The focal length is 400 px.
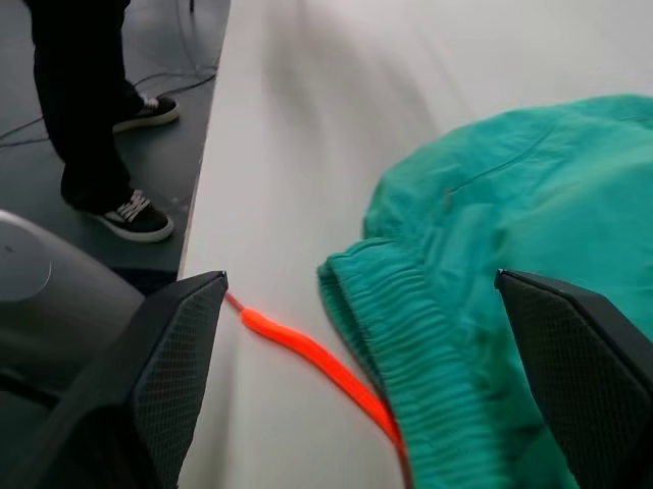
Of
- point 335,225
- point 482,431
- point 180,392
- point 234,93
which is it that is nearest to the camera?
point 180,392

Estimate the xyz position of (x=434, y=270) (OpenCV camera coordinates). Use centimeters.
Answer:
(4.1, 1.0, 14.9)

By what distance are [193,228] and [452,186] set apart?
112mm

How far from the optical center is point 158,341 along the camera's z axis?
6.5 centimetres

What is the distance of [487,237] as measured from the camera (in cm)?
15.7

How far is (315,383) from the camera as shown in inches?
5.11

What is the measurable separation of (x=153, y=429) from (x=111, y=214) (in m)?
1.120

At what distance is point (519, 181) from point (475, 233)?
0.046 meters

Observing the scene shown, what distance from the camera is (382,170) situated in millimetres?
195

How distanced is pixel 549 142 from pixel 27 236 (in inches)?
13.06

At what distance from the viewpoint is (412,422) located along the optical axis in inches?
4.57

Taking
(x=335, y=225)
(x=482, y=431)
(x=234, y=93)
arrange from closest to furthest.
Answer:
(x=482, y=431)
(x=335, y=225)
(x=234, y=93)

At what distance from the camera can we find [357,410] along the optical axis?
0.409 ft

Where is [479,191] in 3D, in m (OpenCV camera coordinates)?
(0.068, -0.024, 0.177)

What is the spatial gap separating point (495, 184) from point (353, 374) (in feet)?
0.356

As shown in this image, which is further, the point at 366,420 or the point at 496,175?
the point at 496,175

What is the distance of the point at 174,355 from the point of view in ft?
0.227

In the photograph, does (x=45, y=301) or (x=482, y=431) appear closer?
(x=482, y=431)

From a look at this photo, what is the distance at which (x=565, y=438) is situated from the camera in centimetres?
7.5

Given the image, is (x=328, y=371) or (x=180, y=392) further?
(x=328, y=371)

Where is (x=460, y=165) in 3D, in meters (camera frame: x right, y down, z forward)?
(0.062, -0.036, 0.184)

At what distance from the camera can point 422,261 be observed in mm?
152

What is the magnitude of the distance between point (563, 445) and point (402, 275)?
0.241 feet
